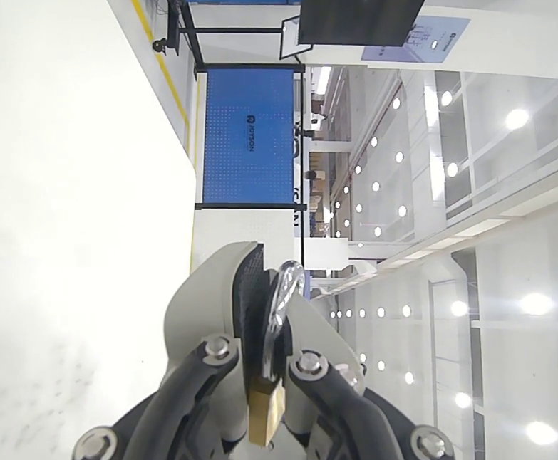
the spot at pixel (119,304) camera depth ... 0.39 m
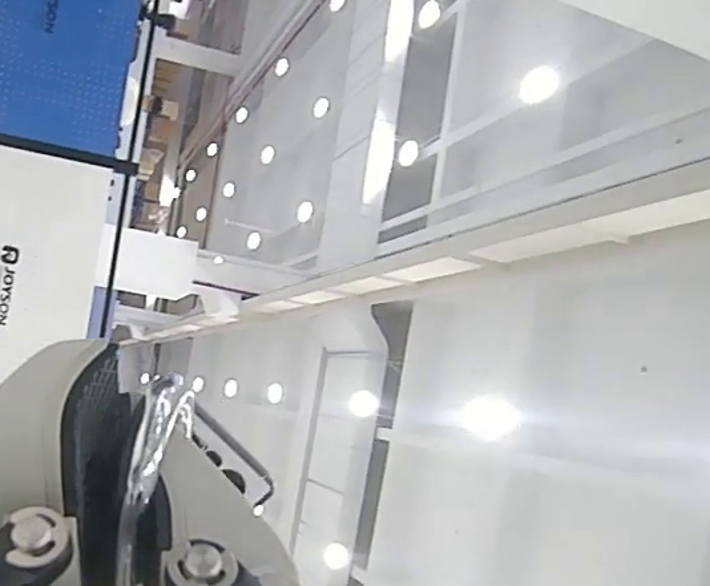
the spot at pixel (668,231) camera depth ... 6.68 m
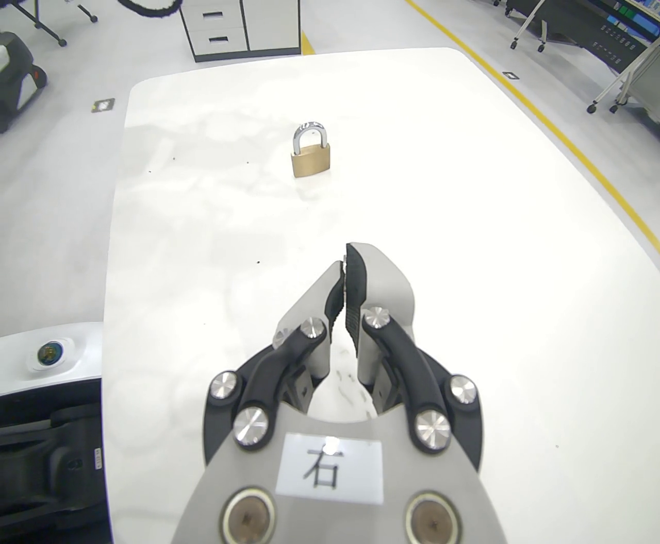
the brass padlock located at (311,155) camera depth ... 0.27 m
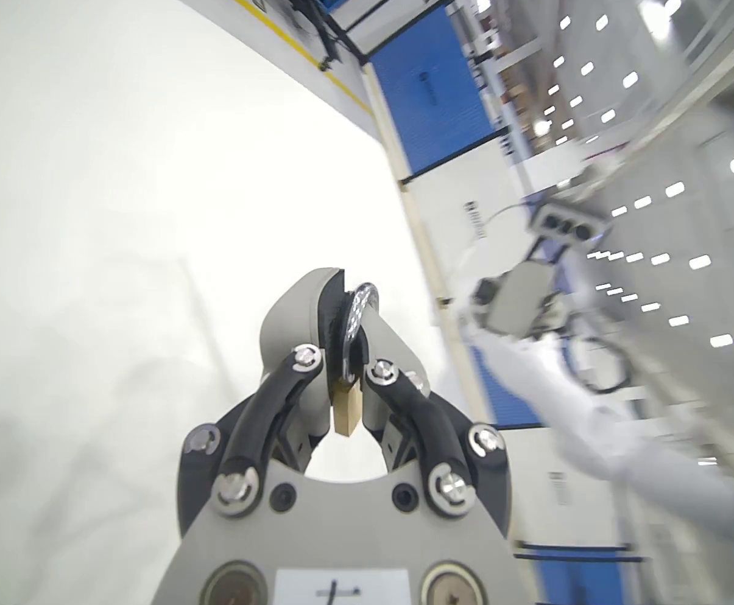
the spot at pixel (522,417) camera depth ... 3.21 m
